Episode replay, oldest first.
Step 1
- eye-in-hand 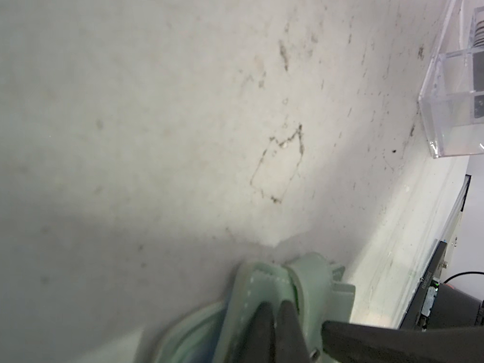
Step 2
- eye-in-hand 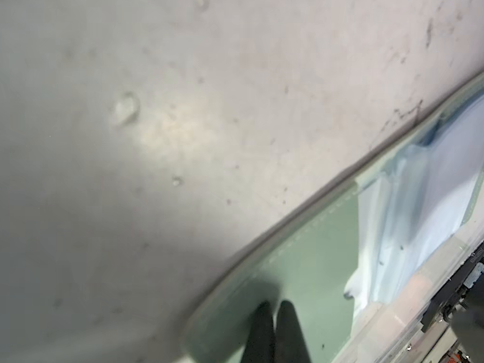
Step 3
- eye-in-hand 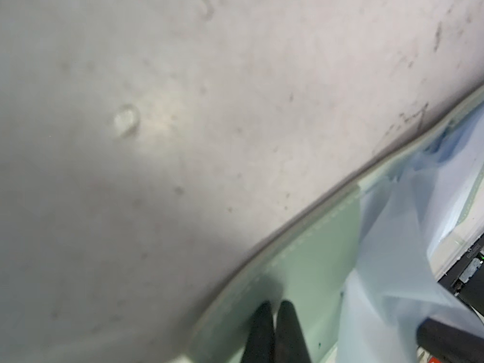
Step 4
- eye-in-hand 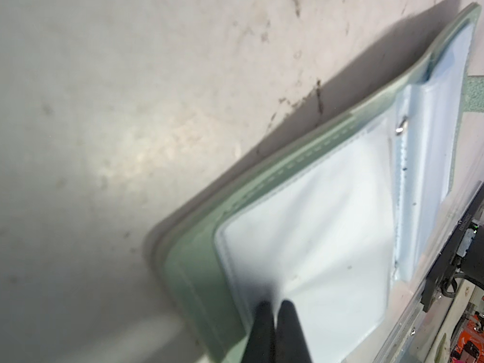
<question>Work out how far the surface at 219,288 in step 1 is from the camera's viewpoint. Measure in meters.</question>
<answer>0.087m</answer>
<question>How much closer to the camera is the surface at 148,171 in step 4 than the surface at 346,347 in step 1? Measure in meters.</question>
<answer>0.070m</answer>
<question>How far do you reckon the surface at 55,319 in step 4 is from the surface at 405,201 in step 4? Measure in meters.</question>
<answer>0.129m</answer>
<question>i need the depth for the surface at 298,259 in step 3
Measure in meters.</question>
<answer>0.088m</answer>
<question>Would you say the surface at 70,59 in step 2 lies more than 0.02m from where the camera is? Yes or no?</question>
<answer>yes</answer>
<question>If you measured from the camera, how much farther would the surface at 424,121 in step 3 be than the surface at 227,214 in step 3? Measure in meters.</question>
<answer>0.027m</answer>
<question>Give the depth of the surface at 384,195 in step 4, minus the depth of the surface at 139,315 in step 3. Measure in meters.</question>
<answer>0.050m</answer>
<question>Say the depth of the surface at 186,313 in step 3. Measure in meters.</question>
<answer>0.076m</answer>
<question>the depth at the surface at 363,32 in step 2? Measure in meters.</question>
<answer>0.057m</answer>
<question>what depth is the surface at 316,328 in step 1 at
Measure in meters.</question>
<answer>0.124m</answer>
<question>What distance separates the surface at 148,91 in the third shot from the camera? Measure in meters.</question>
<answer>0.041m</answer>
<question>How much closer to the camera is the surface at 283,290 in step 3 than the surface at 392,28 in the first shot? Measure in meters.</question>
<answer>0.037m</answer>
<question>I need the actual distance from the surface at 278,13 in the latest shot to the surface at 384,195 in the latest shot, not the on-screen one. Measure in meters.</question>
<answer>0.083m</answer>
